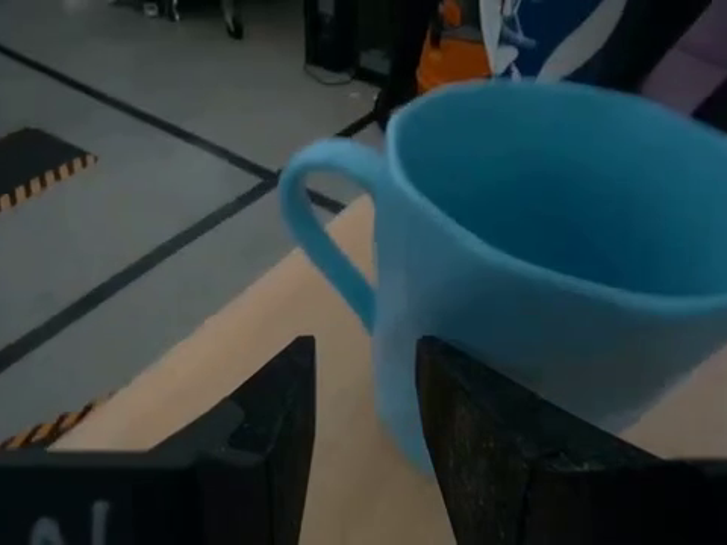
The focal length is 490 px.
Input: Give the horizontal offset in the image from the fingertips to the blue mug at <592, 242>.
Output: Right: 2.8 inches.
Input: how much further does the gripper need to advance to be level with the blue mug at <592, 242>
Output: About 1.9 inches.
